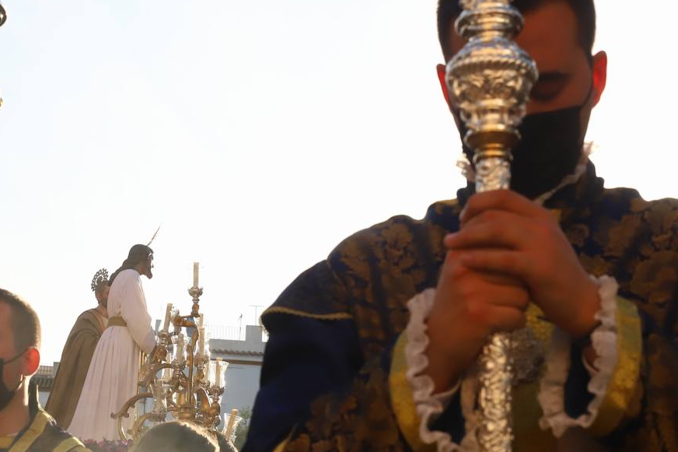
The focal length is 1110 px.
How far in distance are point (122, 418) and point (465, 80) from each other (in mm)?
10669

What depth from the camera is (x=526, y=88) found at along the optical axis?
5.40ft

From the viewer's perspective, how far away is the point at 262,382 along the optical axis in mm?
2233

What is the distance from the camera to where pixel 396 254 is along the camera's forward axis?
7.83ft

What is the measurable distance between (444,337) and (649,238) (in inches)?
29.4

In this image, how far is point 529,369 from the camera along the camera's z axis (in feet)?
6.71

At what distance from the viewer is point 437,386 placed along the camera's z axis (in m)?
1.83

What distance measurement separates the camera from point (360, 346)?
227 cm

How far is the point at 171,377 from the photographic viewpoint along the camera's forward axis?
43.2ft

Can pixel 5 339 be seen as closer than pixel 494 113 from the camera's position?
No

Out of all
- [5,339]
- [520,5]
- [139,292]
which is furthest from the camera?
[139,292]

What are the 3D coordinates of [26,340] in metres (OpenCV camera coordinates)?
(-1.39, 0.51, 4.90)

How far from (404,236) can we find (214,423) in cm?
1081

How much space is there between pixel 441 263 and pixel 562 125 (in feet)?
1.35

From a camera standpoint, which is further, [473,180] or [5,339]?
[5,339]

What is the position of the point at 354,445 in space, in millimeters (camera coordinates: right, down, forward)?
(27, 373, 1882)

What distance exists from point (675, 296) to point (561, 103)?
1.47 ft

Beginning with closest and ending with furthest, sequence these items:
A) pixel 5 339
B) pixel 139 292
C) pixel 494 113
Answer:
pixel 494 113, pixel 5 339, pixel 139 292

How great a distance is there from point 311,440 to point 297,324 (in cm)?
35

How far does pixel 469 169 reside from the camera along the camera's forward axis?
236 cm

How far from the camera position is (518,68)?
5.35ft

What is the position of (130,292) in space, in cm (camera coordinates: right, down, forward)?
(-235, 74, 1241)

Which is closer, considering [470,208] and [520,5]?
[470,208]
